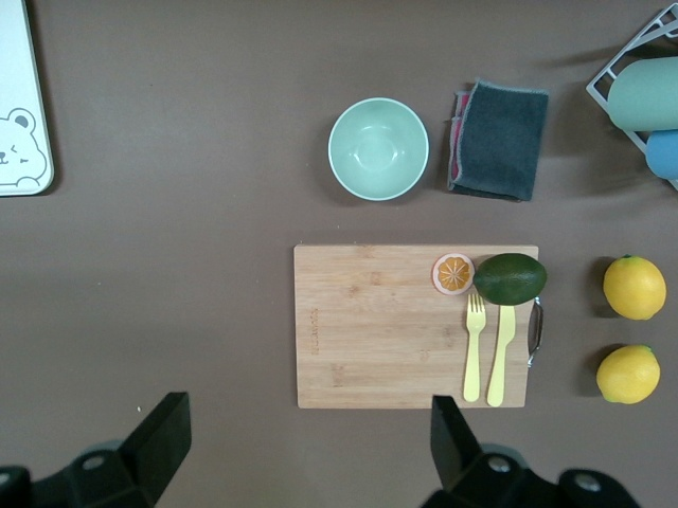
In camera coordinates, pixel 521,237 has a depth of 56.3 centimetres.
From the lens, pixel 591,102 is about 53.2 centimetres away.
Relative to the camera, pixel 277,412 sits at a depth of 61.0 centimetres.
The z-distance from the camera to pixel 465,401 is 59.3 centimetres.
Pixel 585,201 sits 55.3 centimetres from the camera.
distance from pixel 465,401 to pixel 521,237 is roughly 24.9 centimetres
